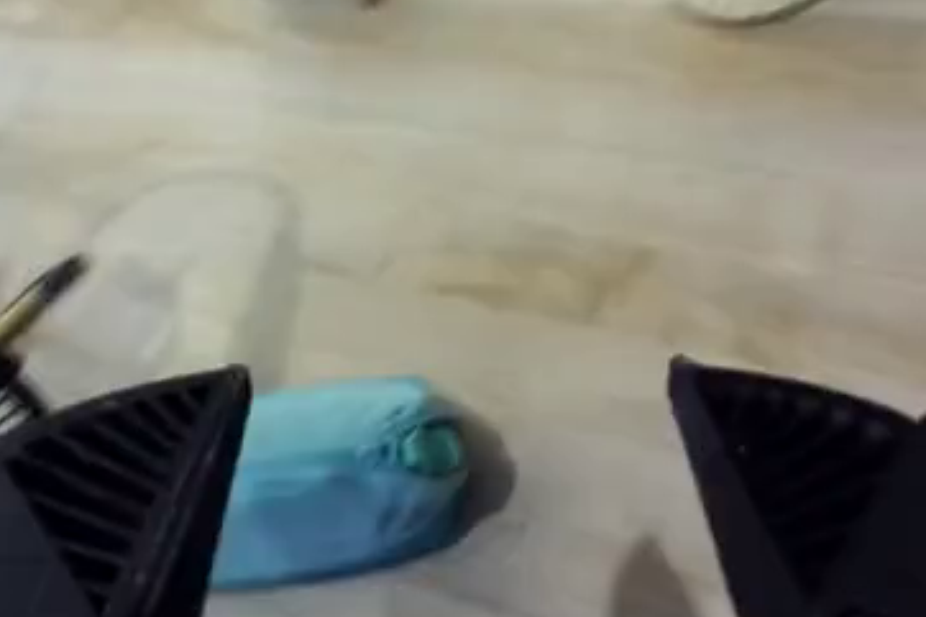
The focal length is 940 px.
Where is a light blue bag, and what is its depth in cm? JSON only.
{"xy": [349, 480], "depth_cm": 36.7}
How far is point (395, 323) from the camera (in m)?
0.478
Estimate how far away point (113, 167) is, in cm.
60.2
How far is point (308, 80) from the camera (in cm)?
56.7
